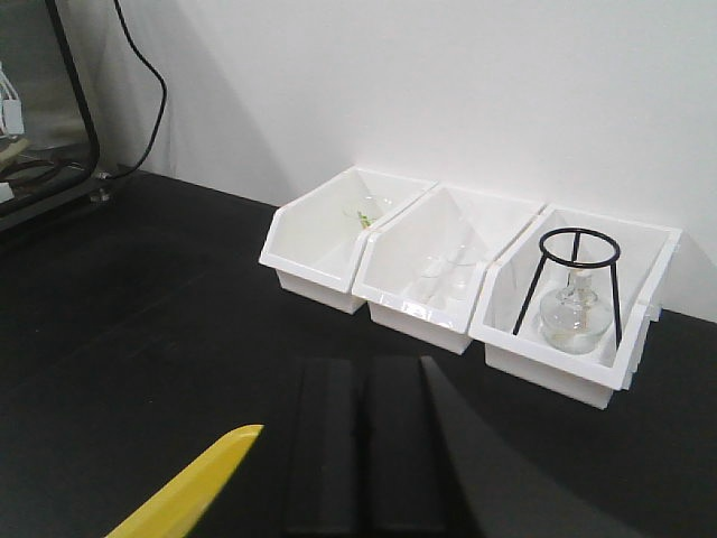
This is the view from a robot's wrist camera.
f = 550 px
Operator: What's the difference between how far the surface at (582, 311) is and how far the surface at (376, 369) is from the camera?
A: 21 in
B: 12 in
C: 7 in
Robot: A
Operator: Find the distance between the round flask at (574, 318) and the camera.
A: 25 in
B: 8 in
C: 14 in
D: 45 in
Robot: A
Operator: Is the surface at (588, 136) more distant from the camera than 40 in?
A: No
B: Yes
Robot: A
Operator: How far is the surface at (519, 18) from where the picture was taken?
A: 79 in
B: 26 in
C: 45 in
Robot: B
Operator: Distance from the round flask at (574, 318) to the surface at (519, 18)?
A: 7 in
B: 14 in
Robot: B
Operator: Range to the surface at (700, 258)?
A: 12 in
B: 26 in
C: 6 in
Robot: B
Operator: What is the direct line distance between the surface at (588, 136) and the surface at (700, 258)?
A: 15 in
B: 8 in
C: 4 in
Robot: B
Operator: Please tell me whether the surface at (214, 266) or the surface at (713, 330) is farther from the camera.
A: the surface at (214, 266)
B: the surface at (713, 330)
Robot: A
